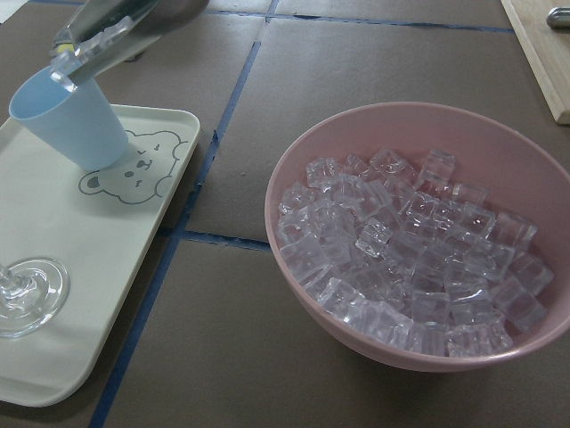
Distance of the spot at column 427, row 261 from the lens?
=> 289 millimeters
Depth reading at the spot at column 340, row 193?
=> 308 millimeters
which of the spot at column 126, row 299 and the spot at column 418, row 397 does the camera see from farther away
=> the spot at column 126, row 299
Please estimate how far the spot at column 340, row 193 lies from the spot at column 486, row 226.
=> 107 millimeters
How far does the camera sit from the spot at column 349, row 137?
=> 328 millimeters
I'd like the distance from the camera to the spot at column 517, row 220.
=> 294 millimeters
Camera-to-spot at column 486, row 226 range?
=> 299 millimeters
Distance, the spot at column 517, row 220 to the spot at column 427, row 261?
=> 72 millimeters
